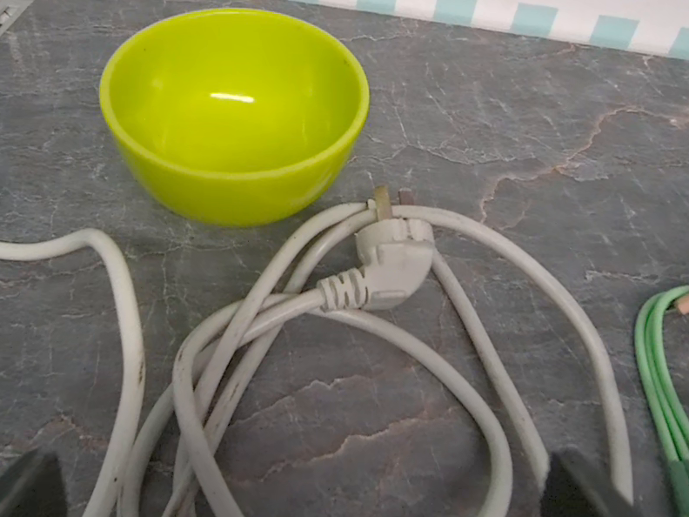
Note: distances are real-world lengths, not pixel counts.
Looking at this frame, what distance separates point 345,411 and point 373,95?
18.2 cm

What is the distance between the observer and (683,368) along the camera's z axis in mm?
255

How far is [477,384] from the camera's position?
23.5 centimetres

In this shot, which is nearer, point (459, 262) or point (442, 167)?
point (459, 262)

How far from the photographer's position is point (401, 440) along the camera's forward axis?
0.218m

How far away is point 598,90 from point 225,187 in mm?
271

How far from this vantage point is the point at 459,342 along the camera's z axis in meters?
0.245

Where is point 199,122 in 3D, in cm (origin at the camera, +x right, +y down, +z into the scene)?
(-6.9, -6.1, 26.5)

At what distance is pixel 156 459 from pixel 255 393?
3.9 centimetres

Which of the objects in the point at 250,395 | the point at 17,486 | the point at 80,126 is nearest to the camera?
the point at 17,486

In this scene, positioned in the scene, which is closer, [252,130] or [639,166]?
[252,130]

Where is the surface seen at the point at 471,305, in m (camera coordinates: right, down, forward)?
(0.051, 0.016, 0.250)

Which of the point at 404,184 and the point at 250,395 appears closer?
the point at 250,395

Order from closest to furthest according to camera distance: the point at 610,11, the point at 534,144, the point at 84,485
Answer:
the point at 84,485 → the point at 534,144 → the point at 610,11

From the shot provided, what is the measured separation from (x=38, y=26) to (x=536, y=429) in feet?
1.091

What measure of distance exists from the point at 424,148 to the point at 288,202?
0.377ft

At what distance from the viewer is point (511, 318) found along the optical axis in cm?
25.5

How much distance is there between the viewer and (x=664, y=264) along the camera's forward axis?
0.944 feet

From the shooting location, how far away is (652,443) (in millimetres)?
233

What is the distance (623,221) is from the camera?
0.987 ft

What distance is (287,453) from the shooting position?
0.209 m

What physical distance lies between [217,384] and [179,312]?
39mm

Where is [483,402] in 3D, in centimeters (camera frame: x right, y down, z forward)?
(4.8, 4.5, 22.3)
